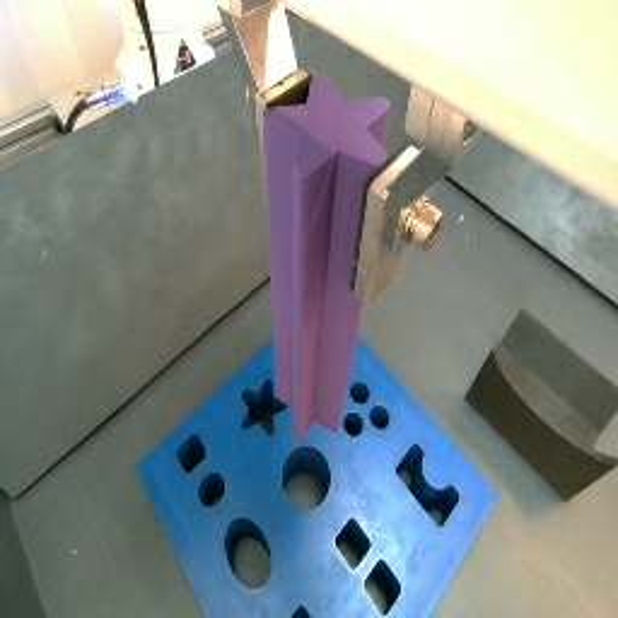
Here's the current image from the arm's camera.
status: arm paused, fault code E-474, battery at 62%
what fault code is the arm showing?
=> the fault code is E-474.
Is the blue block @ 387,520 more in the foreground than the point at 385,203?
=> no
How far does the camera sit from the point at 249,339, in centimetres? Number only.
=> 45.7
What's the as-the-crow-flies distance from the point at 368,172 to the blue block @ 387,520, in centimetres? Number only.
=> 25.9
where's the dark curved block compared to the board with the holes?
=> next to it, on the right
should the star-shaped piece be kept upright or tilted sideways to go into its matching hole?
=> upright
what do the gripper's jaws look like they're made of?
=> they look like they're made of metal.
